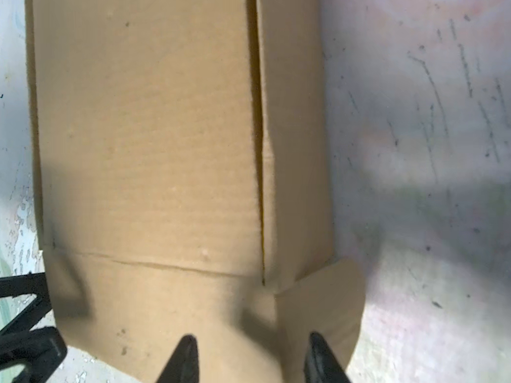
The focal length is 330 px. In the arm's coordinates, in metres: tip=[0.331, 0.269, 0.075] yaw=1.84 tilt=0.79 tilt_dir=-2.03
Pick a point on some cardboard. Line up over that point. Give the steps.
Cardboard: at (175, 58)
Going straight down, the gripper lands at: (259, 339)
Gap right in the picture ≈ -0.033 m
Gap up in the picture ≈ 0.086 m
Picture right, in the arm's axes = (cos(yaw), sin(yaw)) = (cos(1.84), sin(1.84)) = (-0.266, 0.964)
Picture up, in the arm's axes = (-sin(yaw), cos(yaw)) = (-0.964, -0.266)
Move = gap right × picture right + gap up × picture up = -0.033 × (-0.266, 0.964) + 0.086 × (-0.964, -0.266) = (-0.074, -0.055) m
New position = tip + move = (0.331, 0.269) + (-0.074, -0.055) = (0.257, 0.214) m
Length of the move = √((-0.074)² + (-0.055)²) = 0.092 m
Lined up to begin with (within 0.02 m)? 0.092 ≥ 0.02, so no
